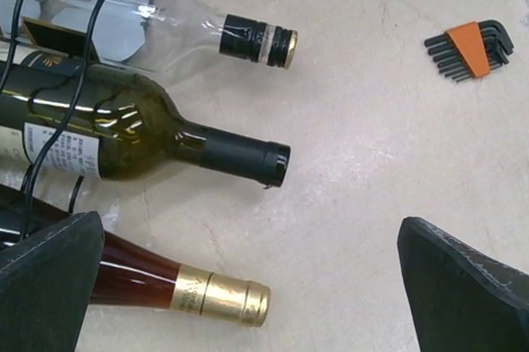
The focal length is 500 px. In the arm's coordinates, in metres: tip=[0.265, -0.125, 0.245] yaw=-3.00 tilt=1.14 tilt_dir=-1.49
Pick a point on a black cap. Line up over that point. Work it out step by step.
Black cap: at (243, 38)
Where the gripper would land: (219, 268)
Gap right in the image ≈ 0.007 m
Gap up in the image ≈ 0.151 m
Image right, in the arm's axes = (cos(yaw), sin(yaw)) = (cos(-3.00), sin(-3.00)) = (-0.990, -0.141)
Image up, in the arm's axes = (-sin(yaw), cos(yaw)) = (0.141, -0.990)
Move = gap right · image right + gap up · image up = 0.007 · (-0.990, -0.141) + 0.151 · (0.141, -0.990) = (0.014, -0.150) m
New position = tip + move = (0.265, -0.125) + (0.014, -0.150) = (0.279, -0.275) m
Distance to move = √(0.014² + (-0.150)²) = 0.151 m
Lined up to begin with (within 0.02 m)? 0.151 ≥ 0.02, so no
